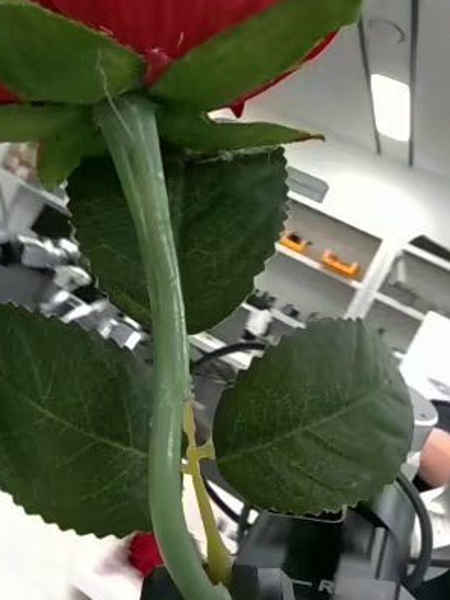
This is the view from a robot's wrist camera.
1. Quick one: depth of the spot at pixel [28, 565]? In m, please. Number only.
0.72
2. Need the farther of the spot at pixel [303, 85] and the spot at pixel [153, 549] from the camera.
spot at pixel [303, 85]
3. Camera-to-spot at pixel [103, 573] range? In m, please. Number only.
0.76
4. How far is the spot at pixel [303, 85] from the spot at pixel [414, 202]? In m, please. Number only.
1.56
5. Distance from camera to the spot at pixel [18, 162] minus distance to the spot at pixel [414, 202]: what is it? In m, please. Number only.
0.98
6. Calculate the distance from the spot at pixel [18, 162] to the spot at pixel [399, 184]. In m, please. Number only.
4.14
7. Q: distance between the spot at pixel [28, 565] and the spot at pixel [103, 573]? In m, please. Number only.
0.10
